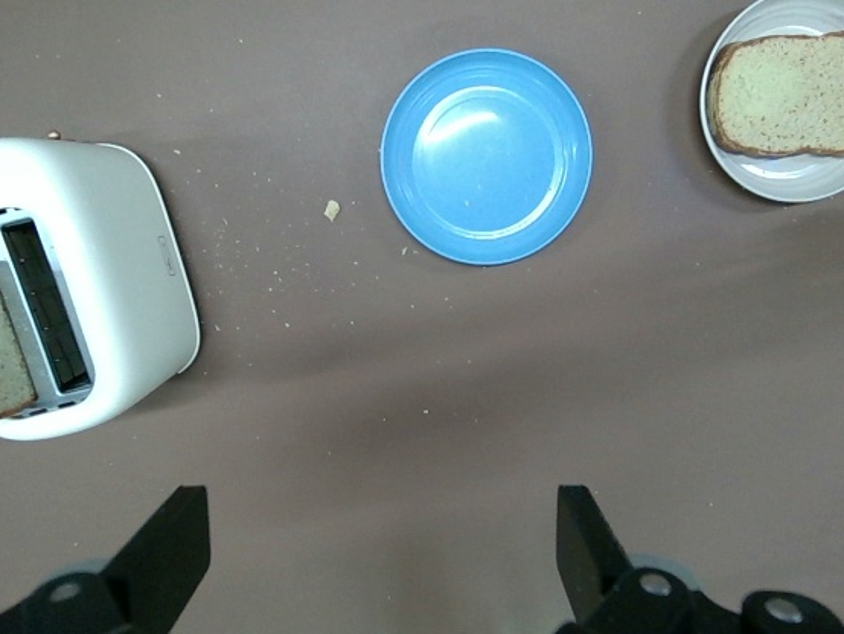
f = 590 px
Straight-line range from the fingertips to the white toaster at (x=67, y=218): 36 centimeters.
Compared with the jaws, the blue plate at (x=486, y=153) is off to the right.
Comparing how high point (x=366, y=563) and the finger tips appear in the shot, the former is lower.
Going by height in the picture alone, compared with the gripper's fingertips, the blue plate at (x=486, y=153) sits higher.
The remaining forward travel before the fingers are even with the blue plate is 41 centimeters.
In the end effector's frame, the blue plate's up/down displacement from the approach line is 14 centimeters up.
